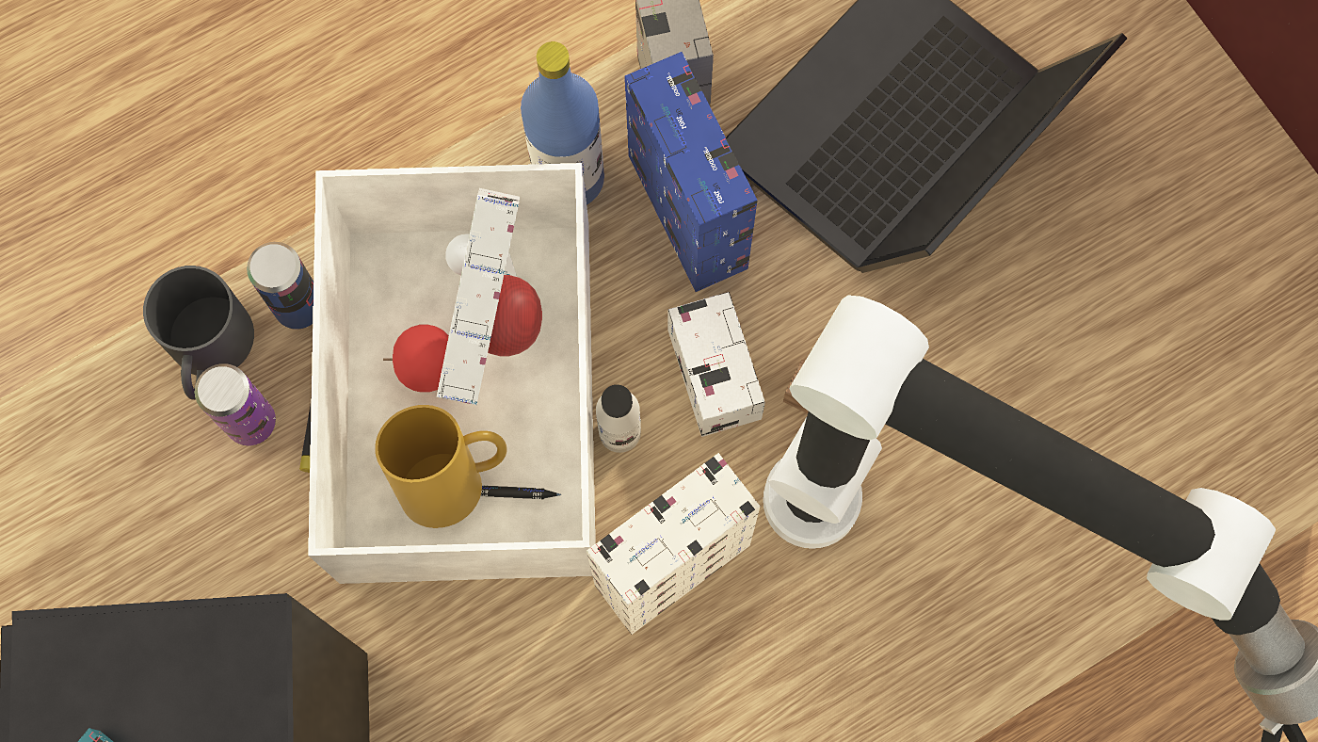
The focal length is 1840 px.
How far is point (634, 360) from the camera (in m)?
1.924
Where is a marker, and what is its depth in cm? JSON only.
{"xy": [517, 492], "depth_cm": 187.2}
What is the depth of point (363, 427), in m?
1.902
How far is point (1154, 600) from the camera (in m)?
1.856
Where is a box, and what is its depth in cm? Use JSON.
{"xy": [674, 543], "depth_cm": 165.9}
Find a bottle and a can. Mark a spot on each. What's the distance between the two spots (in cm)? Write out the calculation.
Bottle: at (563, 118), depth ~ 176.3 cm
Can: at (234, 404), depth ~ 177.4 cm
Gap in the image plane ~ 42.0 cm
Depth gap = 177.4 - 176.3 = 1.1 cm
Total distance = sqrt(gap in the image plane**2 + depth gap**2) = sqrt(42.0**2 + 1.1**2) = 42.0 cm
